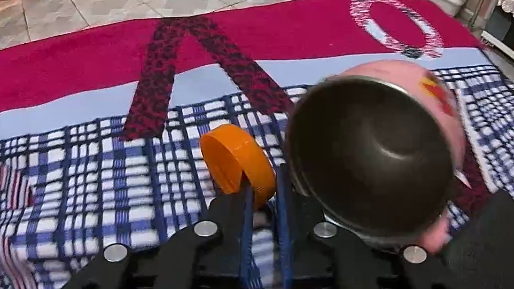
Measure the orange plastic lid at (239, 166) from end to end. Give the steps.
Real size: about 3.6 cm
Opposite edges: (219, 126), (259, 206)
Size in pixels = sqrt((259 - 219)^2 + (206 - 126)^2) = 89 px
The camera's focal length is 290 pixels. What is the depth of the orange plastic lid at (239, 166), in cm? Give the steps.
Depth = focal length * real size / size in pixels = 290 * 3.6 / 89 = 11.7 cm
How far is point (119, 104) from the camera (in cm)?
15.6
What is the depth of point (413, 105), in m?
0.089
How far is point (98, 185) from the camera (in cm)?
12.4
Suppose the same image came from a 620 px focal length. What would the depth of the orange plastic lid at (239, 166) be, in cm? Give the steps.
Depth = focal length * real size / size in pixels = 620 * 3.6 / 89 = 25.1 cm
